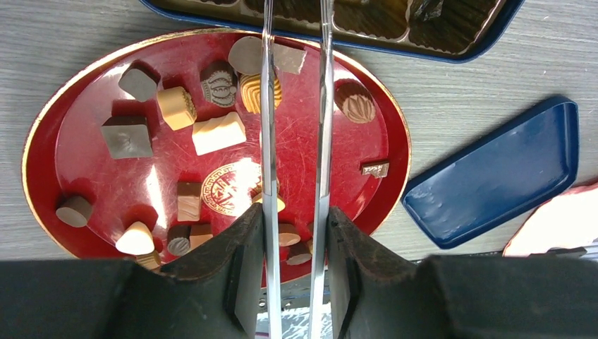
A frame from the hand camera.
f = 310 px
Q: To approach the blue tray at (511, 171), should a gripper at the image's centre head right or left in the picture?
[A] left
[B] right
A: B
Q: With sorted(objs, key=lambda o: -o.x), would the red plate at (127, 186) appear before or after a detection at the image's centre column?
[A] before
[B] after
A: B
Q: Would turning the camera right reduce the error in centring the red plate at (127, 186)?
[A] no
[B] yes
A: A
